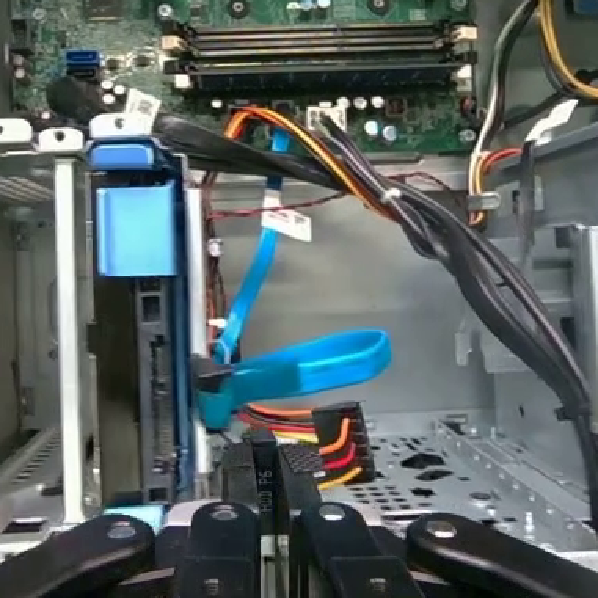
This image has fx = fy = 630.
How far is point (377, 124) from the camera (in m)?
0.324
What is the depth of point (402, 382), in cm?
33.9
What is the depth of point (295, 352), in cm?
20.6
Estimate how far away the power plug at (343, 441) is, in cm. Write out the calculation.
Physical span ≈ 2.3 cm
Edge pixels: (338, 403), (350, 482)
Span in pixels = √((350 − 338)² + (482 − 403)²) = 80 px
Depth = focal length × physical span / span in pixels = 630 × 2.3 / 80 = 18.1 cm
